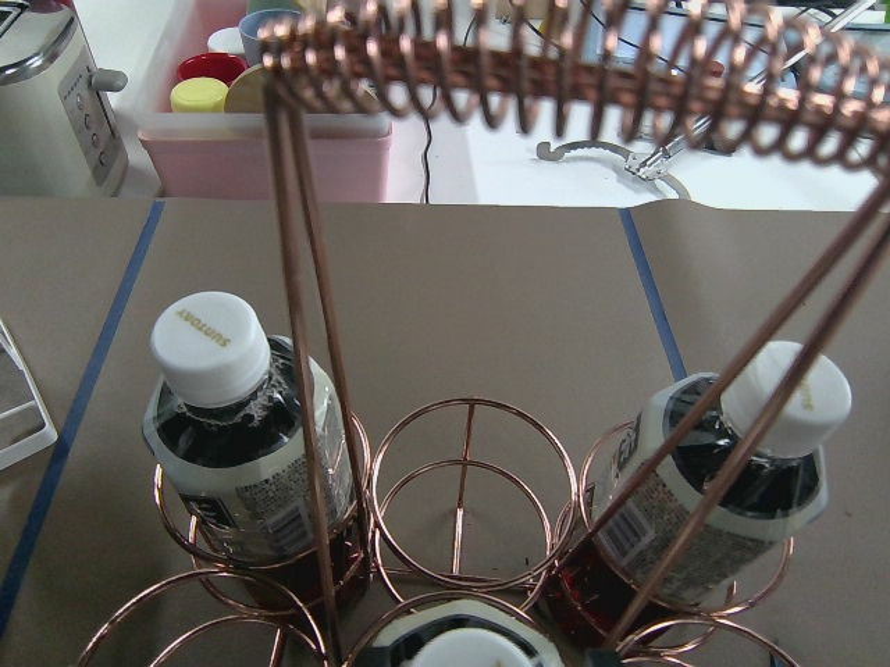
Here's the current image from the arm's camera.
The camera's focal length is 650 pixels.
[request] To grasp the white bottle cap at (209,339), what opening width is needed in cm? Reply in plain English.
[reply] I'd estimate 2.9 cm.
[request] From this vantage point, how far off is the white bottle cap at (209,339) in cm? Reply in plain English.
[reply] That's 18.1 cm.
